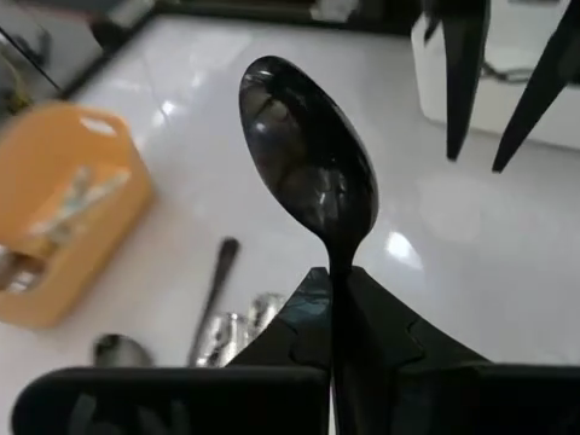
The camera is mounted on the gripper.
Tell me how far into the scene the black spoon at [306, 144] sits, measured from the camera.
(A) 10 cm (B) 15 cm (C) 24 cm (D) 37 cm
-> (A) 10 cm
Tell me how far into the scene the white tray at [560, 115] sits, measured from the camera.
(A) 19 cm (B) 31 cm
-> (B) 31 cm
Tell me how far into the scene pixel [90, 355] sits, measured from the camera.
(A) 33 cm (B) 17 cm
-> (A) 33 cm
